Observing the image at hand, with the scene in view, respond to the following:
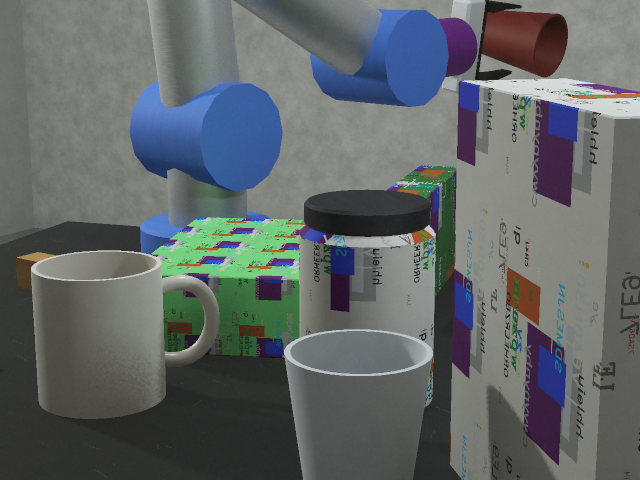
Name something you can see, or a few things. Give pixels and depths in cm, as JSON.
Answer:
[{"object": "mug", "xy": [108, 332], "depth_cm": 68.3}]

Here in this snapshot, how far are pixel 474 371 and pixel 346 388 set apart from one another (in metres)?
0.083

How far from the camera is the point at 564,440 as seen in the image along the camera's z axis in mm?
470

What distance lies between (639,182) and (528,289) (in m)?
0.095

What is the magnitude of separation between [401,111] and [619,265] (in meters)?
3.040

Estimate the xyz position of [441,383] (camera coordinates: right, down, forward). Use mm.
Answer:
(81, 96, 753)

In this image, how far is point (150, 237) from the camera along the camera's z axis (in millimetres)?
1068

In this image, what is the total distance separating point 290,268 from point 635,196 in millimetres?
426

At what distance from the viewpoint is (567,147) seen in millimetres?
453

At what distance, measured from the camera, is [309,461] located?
21.73 inches

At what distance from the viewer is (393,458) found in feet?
1.780

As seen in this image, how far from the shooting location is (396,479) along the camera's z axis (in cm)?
54.8

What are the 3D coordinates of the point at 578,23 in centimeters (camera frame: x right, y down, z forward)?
(71.7, -60.0, 312.3)

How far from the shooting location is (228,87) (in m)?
1.030

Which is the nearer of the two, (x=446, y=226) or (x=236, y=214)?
(x=446, y=226)

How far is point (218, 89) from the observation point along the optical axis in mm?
1034

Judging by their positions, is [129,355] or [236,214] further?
[236,214]

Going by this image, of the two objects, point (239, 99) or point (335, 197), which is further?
point (239, 99)
